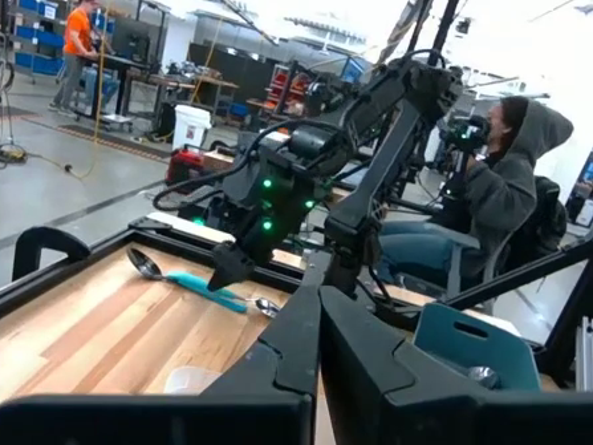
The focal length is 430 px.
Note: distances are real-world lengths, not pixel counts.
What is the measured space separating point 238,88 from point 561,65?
11.550ft

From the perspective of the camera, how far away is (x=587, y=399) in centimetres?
3.6

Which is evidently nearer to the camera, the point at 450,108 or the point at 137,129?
the point at 450,108

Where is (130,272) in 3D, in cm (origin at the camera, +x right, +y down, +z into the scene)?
(-24.8, 7.5, 62.9)

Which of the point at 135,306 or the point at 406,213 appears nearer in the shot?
the point at 135,306

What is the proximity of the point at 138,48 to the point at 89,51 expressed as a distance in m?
0.531

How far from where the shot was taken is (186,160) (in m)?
3.483

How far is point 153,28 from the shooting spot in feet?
16.127

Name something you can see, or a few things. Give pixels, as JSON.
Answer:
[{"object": "hood", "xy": [543, 126]}]

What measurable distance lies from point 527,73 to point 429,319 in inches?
199.44

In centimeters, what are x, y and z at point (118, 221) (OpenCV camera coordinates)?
(-127.8, -0.9, 302.9)

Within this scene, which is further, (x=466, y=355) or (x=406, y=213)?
(x=406, y=213)

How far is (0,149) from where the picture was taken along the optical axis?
3.522 meters

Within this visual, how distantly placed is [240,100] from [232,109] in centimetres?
14.4

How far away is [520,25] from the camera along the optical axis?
4.659 metres

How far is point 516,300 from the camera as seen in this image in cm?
348.8

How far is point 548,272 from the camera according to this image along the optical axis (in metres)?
0.658

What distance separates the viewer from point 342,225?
666mm
